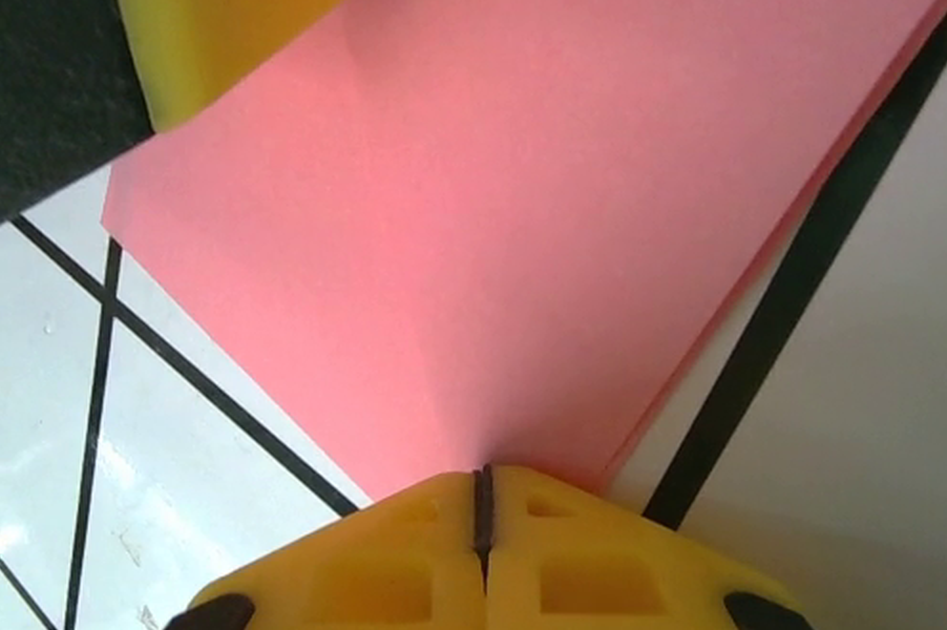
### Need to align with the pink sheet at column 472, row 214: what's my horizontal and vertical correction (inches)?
left by 0.1 / up by 1.4

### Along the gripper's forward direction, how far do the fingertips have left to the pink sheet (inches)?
0.5

